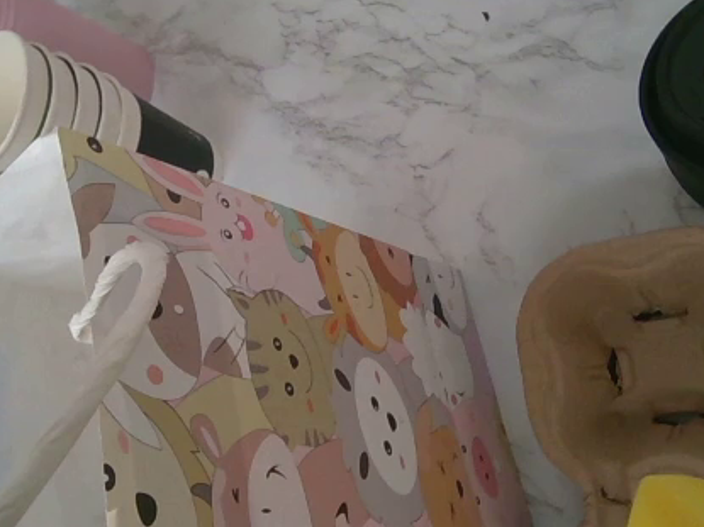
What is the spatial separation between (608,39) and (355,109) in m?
0.161

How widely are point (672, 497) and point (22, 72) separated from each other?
379 millimetres

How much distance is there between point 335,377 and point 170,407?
0.264 ft

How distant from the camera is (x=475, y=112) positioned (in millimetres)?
407

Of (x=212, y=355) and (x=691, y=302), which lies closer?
(x=212, y=355)

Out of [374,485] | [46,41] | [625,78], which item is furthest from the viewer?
[46,41]

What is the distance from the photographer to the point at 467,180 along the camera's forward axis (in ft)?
1.320

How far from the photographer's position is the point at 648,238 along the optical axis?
0.283 metres

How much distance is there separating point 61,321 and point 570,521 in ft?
0.860

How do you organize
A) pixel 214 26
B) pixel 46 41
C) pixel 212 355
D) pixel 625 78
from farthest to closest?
pixel 214 26 → pixel 46 41 → pixel 625 78 → pixel 212 355

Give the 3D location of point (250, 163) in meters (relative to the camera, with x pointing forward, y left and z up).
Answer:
(0.499, 0.077, 0.076)

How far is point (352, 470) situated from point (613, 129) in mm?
241

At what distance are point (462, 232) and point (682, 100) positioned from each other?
6.02 inches

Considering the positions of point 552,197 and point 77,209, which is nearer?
point 77,209

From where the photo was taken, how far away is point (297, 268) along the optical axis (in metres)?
0.242

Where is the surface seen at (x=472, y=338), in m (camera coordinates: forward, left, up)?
(0.375, -0.065, -0.041)

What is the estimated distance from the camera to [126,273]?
6.53 inches

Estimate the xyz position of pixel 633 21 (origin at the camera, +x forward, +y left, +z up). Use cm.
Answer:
(36.6, -15.0, 13.0)

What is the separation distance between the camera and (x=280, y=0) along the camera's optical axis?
20.05 inches

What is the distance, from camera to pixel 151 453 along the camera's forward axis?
0.506 ft

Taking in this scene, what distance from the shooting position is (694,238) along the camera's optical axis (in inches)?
10.76

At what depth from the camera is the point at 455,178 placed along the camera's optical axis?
0.407 metres
